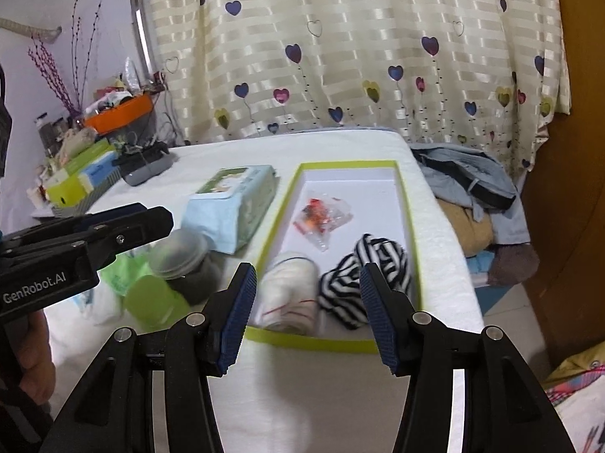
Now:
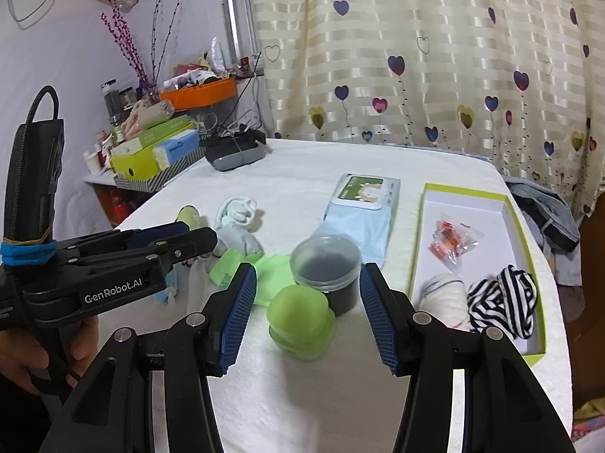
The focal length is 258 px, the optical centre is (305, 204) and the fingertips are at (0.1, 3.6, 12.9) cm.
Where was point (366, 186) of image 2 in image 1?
[227, 177]
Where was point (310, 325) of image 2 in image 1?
[159, 312]
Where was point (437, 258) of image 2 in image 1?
[304, 237]
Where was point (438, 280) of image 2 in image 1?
[277, 259]
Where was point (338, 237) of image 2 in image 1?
[190, 229]
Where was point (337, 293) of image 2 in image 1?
[178, 280]
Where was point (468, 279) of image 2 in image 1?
[336, 255]
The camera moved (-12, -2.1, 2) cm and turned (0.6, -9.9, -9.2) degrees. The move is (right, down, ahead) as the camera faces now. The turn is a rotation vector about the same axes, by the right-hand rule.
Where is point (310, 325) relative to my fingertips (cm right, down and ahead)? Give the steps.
In image 1: (159, 312)
Lens distortion: too large to triangulate
Depth by eye: about 18.4 cm
Right of the camera: about 0.4 cm
Down from the camera: about 9.4 cm
Offset = (right, down, depth) - fingertips = (0.4, 9.4, 18.4) - (0.1, 3.6, 12.9) = (0.3, 5.8, 5.5) cm
Between the fingers? no
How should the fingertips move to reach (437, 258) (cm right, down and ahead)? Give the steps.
In image 1: (304, 237)
Lens distortion: too large to triangulate
Depth by eye: about 29.0 cm
Right of the camera: about 16.7 cm
Down from the camera: about 6.8 cm
Offset = (right, down, depth) - fingertips = (16.7, 6.8, 29.0) - (0.1, 3.6, 12.9) = (16.6, 3.2, 16.1) cm
Between the fingers? no
